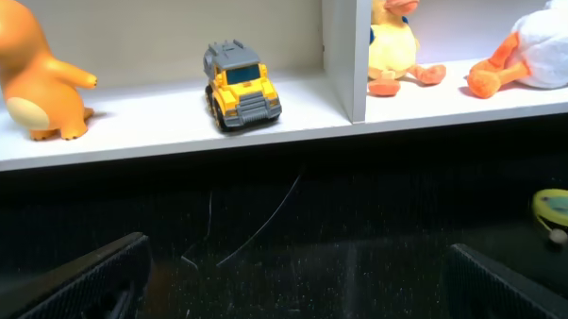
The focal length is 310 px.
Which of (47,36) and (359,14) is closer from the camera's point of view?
(359,14)

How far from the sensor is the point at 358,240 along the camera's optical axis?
293mm

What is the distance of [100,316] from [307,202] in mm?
277

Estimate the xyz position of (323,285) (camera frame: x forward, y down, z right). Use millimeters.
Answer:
(255, 106, 33)

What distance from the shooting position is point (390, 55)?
34.6 cm

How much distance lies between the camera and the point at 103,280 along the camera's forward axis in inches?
2.97

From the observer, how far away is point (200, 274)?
274 mm

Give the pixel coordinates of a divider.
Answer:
(342,55)

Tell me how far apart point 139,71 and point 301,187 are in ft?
0.96

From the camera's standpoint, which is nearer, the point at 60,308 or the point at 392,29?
the point at 60,308

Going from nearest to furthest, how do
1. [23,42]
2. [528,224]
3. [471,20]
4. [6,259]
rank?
1. [23,42]
2. [528,224]
3. [6,259]
4. [471,20]

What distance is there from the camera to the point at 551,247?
0.27m

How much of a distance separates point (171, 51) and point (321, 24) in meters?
0.21

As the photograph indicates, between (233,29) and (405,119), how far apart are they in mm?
265

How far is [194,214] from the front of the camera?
344 mm

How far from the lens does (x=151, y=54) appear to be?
0.43m

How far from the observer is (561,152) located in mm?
379

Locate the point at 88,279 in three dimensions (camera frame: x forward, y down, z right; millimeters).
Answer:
(71, 29, -47)
